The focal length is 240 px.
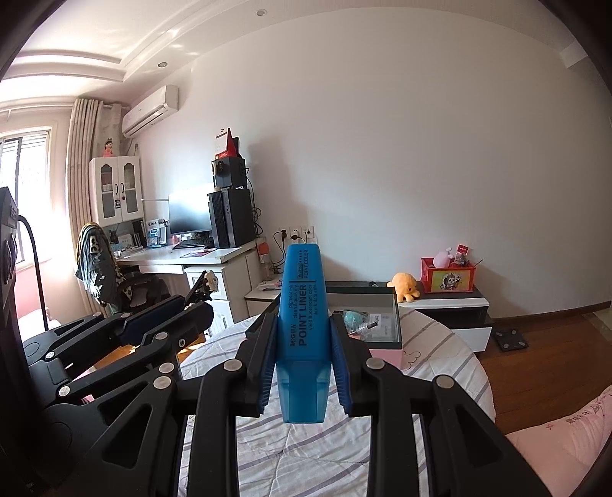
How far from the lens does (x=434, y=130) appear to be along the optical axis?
1.193 m

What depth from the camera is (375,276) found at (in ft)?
5.167

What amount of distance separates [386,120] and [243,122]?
1.057 m

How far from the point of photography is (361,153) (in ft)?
4.563

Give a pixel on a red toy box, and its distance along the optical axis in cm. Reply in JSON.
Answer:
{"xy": [448, 275], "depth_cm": 121.0}

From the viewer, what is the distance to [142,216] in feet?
6.972

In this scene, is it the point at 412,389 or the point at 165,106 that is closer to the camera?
the point at 412,389

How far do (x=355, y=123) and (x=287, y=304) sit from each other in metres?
1.587

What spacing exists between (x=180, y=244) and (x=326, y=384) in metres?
2.053

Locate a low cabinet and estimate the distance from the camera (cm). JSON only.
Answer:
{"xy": [459, 306], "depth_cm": 106.7}

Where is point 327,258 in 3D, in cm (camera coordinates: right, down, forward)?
(18.1, -2.3, 164.4)

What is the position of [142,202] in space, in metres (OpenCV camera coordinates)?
(-1.746, -0.648, 2.103)

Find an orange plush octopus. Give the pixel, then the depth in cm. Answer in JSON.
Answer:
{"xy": [404, 285], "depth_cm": 123.1}

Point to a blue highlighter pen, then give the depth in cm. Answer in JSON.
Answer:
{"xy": [302, 329], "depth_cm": 10.7}

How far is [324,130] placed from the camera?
55.81 inches

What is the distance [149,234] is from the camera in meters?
2.087

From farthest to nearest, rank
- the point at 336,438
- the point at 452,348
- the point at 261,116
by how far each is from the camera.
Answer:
the point at 261,116 → the point at 452,348 → the point at 336,438

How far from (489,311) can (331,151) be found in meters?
1.674

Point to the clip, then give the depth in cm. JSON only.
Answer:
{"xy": [205, 287], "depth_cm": 15.8}

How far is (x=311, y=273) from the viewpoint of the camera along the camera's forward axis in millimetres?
131

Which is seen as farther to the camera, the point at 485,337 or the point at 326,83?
the point at 326,83

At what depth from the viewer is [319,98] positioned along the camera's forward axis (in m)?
1.357

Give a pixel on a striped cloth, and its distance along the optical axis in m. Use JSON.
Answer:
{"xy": [440, 352], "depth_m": 0.360}
